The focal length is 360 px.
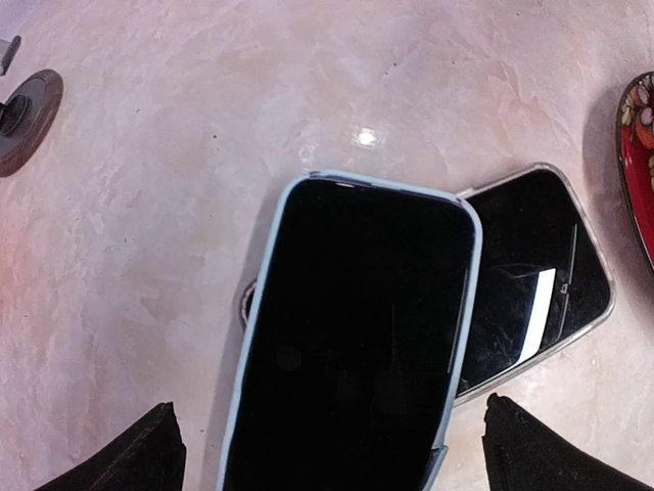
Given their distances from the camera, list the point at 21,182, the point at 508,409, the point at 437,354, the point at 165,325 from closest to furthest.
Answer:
the point at 508,409, the point at 437,354, the point at 165,325, the point at 21,182

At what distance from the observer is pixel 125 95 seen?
0.19 meters

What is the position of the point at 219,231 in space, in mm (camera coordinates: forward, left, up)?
(158, 49, 6)

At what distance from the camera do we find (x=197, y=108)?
6.93 inches

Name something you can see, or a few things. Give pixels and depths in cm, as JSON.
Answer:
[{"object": "blue-cased phone", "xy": [358, 339], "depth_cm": 12.1}]

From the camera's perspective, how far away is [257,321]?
124 millimetres

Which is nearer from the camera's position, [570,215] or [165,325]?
[570,215]

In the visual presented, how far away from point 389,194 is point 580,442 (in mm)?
140

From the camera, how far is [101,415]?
146 mm

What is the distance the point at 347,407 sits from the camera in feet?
0.38

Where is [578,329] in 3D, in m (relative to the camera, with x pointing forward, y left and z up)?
(0.120, -0.102, -0.034)

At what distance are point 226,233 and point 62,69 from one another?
0.725ft

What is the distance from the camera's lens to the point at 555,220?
0.13 m

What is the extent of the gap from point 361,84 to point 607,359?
17.6 centimetres

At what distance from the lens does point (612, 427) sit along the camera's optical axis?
0.12 meters

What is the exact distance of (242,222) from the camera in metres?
0.16

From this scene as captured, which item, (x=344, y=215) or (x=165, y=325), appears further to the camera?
(x=165, y=325)

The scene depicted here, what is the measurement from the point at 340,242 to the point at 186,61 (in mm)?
153
